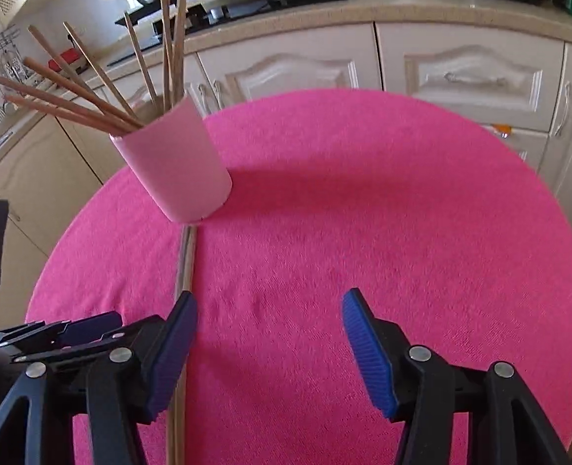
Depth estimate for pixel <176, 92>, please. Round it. The depth is 23cm.
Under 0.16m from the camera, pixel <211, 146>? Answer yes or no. no
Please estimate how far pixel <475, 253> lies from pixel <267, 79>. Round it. Straight line: 59cm.
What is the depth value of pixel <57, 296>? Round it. Close to 27cm.
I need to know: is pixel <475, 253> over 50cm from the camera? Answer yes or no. no
